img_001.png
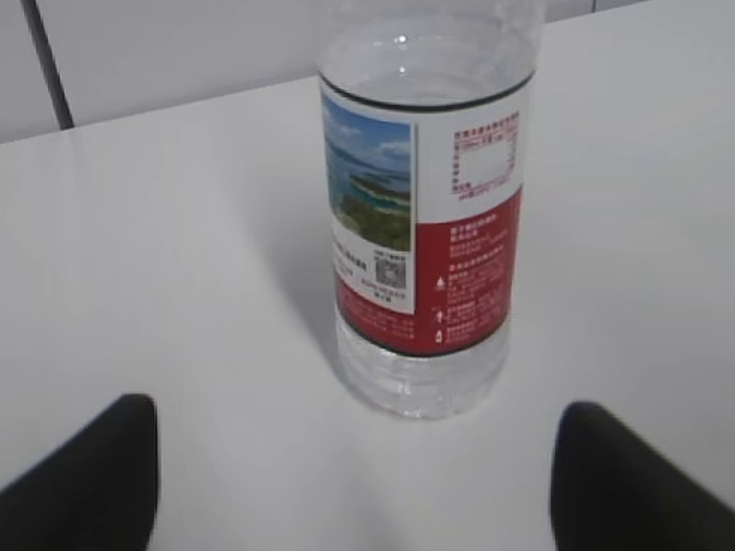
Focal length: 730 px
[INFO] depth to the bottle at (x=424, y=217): 20.2 centimeters
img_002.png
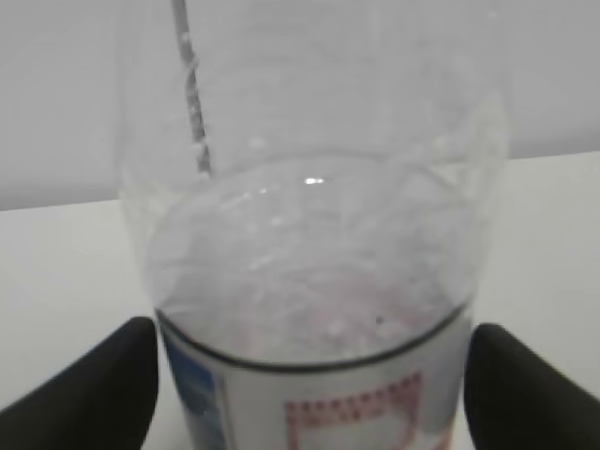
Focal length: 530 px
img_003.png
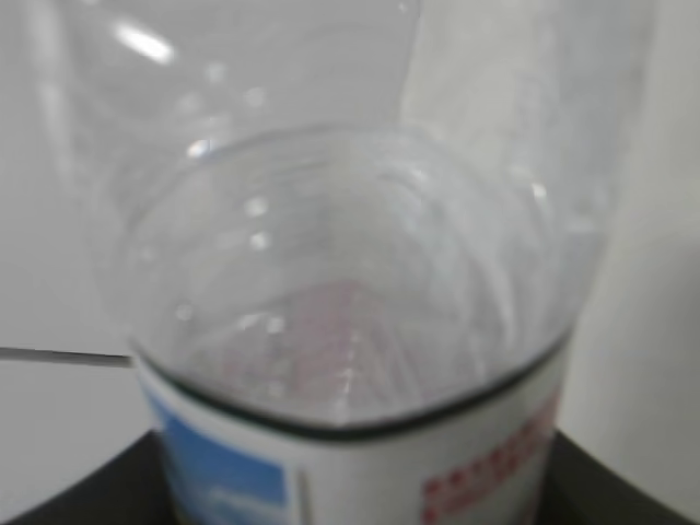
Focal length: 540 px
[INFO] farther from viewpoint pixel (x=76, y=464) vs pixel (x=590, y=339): Pixel (x=76, y=464)
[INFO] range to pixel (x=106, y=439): 32.4 centimeters
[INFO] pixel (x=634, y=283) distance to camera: 20.7 centimeters
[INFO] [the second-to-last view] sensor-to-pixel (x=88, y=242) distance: 30.9 centimeters
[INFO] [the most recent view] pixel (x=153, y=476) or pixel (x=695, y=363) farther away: Pixel (x=695, y=363)
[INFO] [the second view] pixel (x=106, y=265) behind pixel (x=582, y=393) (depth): 20.0 centimeters
